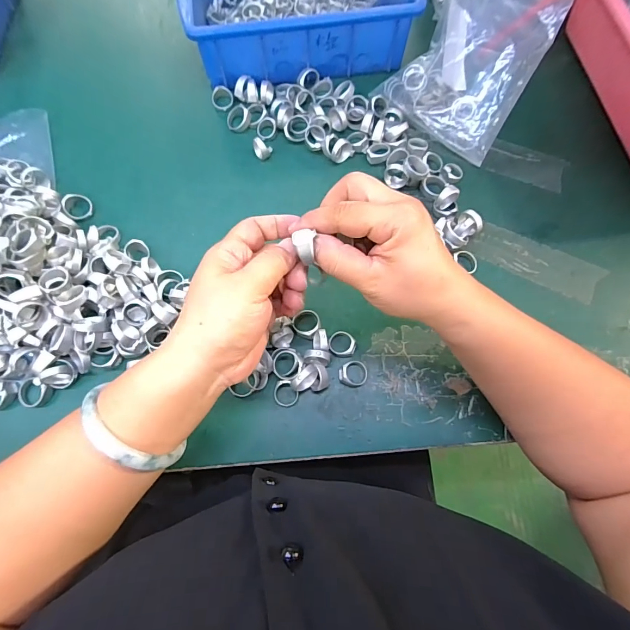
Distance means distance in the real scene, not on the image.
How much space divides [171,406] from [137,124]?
350 millimetres

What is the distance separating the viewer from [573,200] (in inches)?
14.63

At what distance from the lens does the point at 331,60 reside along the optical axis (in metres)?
0.401

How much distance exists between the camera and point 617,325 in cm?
33.2

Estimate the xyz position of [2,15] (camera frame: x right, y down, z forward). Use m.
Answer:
(-0.374, -0.359, 0.435)

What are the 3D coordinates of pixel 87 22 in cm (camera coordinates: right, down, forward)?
(-28.5, -36.6, 45.3)

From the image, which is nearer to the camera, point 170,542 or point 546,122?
point 170,542

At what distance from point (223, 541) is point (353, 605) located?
0.076 metres

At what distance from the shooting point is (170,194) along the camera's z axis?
0.375 m

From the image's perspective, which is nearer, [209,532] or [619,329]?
[209,532]

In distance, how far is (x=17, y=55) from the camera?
433 millimetres

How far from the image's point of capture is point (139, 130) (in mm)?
404

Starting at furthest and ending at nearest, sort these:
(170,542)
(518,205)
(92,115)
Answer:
(92,115) > (518,205) > (170,542)

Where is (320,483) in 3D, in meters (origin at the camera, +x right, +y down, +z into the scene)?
(0.004, 0.115, 0.248)

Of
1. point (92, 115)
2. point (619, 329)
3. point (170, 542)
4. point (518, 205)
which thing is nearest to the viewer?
point (170, 542)

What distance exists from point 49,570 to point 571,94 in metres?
0.633

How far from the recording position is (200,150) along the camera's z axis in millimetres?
392

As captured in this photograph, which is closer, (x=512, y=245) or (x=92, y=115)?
(x=512, y=245)

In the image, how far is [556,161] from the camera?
0.381 meters

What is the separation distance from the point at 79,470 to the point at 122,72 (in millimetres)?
448

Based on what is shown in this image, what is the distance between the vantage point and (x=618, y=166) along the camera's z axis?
0.379 metres

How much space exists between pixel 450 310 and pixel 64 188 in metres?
0.395

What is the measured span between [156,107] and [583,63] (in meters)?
0.485
